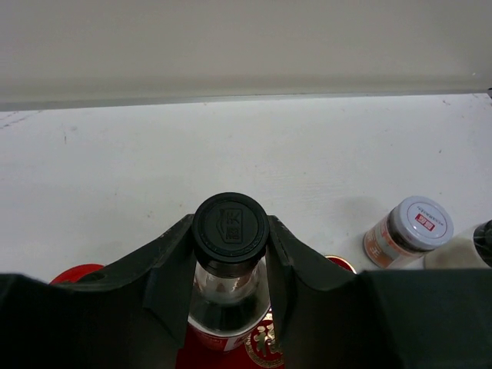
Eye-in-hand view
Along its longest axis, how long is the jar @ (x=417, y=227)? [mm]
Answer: It's about 107 millimetres long.
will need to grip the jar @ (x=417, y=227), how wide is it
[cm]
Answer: It measures about 6.1 centimetres.
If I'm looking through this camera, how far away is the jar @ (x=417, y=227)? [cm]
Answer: 32.4 centimetres from the camera.
